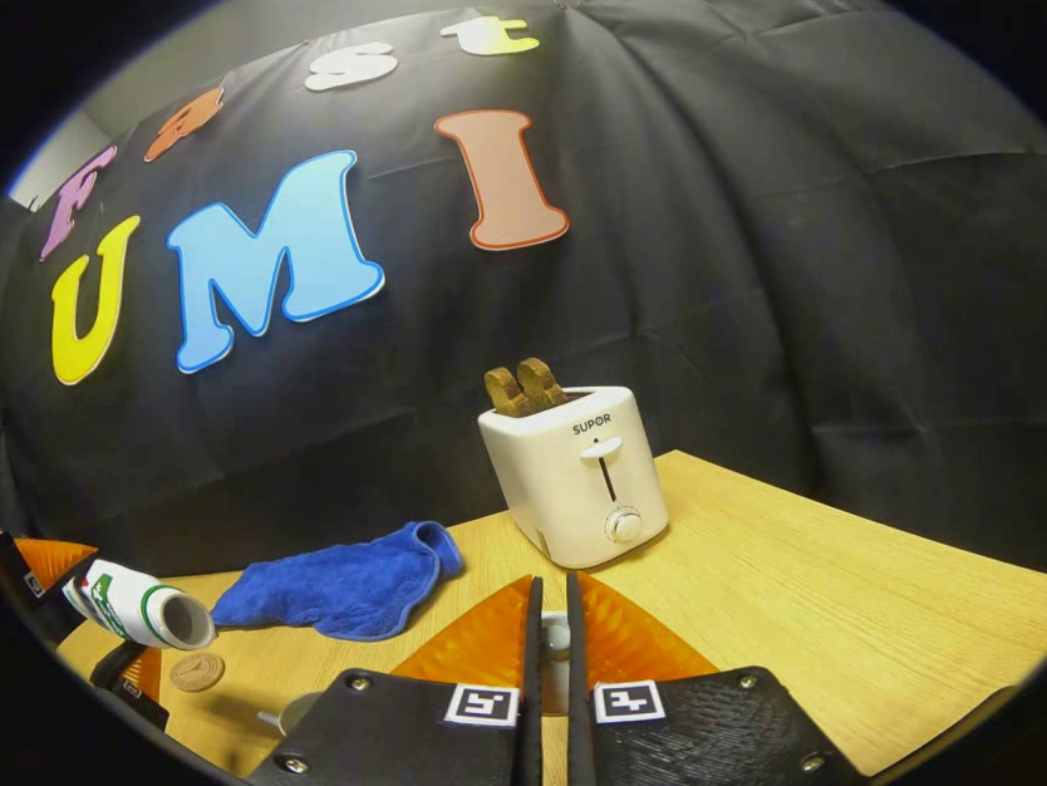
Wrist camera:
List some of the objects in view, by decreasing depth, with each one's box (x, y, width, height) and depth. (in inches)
- blue letter m: [168, 151, 216, 222], 17.7 in
- blue cloth: [212, 521, 252, 121], 13.1 in
- white toaster: [478, 387, 190, 182], 12.2 in

